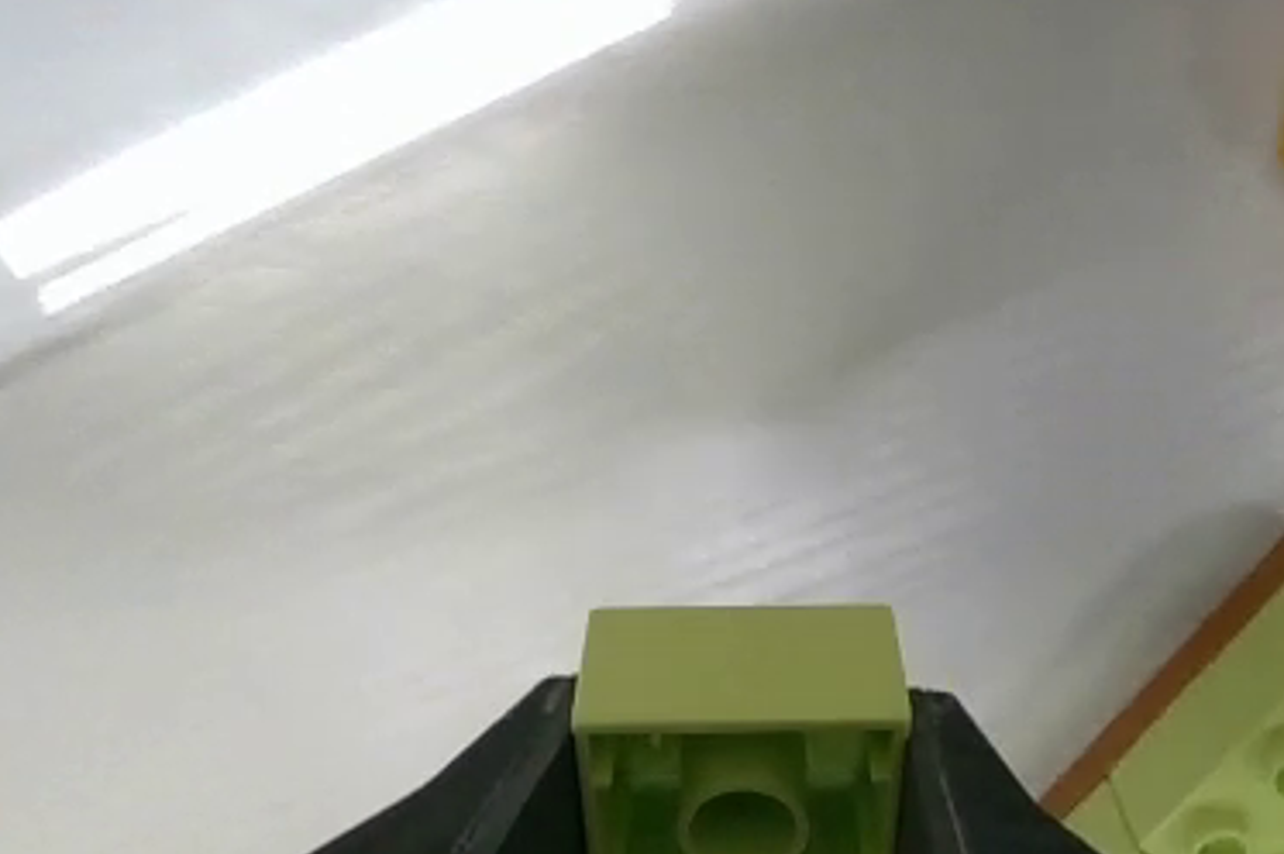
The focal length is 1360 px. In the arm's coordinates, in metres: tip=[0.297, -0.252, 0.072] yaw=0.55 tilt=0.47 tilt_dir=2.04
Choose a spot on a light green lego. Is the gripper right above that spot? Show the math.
Light green lego: at (738, 728)
Spot straight below the gripper: (726, 718)
Gap right in the image ≈ 0.001 m
Gap up in the image ≈ 0.009 m
Image right, in the arm's axes = (cos(yaw), sin(yaw)) = (cos(0.55), sin(0.55)) = (0.853, 0.523)
Image up, in the arm's axes = (-sin(yaw), cos(yaw)) = (-0.523, 0.853)
Move = gap right · image right + gap up · image up = 0.001 · (0.853, 0.523) + 0.009 · (-0.523, 0.853) = (-0.004, 0.008) m
Goal = tip + move = (0.297, -0.252) + (-0.004, 0.008) = (0.293, -0.244) m
Length of the move = √((-0.004)² + 0.008²) = 0.009 m
Lined up (within 0.02 m)? 0.009 < 0.02, so yes
